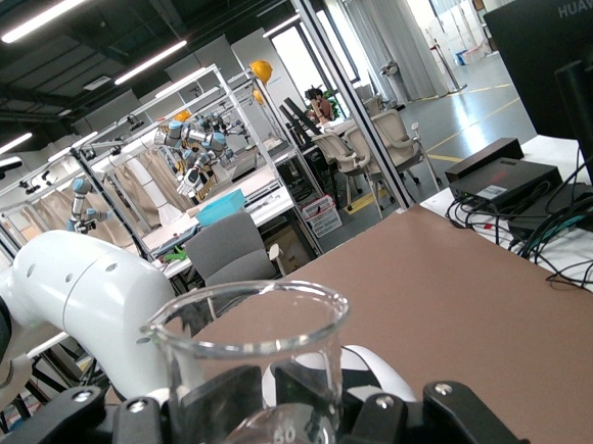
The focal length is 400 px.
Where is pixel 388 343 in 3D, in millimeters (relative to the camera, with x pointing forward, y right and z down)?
(788, 182, 243)

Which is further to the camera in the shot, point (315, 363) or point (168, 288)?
point (168, 288)

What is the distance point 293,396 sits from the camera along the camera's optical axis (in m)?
0.097

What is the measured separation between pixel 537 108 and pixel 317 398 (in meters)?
0.986

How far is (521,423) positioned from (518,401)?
0.034 metres

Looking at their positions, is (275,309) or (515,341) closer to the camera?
(275,309)

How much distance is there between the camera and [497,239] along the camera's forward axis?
899 millimetres

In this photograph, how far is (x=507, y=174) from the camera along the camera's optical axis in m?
1.064

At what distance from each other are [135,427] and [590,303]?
2.390 feet

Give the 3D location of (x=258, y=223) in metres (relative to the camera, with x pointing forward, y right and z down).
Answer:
(2.419, -0.234, 0.006)

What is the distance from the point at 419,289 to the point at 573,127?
0.434 m

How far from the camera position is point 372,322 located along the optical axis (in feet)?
2.885

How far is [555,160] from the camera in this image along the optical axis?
1091 millimetres

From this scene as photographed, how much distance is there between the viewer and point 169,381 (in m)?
0.103

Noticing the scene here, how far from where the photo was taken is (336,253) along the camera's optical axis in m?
1.308

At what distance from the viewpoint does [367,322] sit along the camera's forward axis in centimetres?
89.1

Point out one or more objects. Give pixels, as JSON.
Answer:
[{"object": "clear cup", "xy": [246, 376]}]

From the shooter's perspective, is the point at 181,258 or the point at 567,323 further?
the point at 181,258
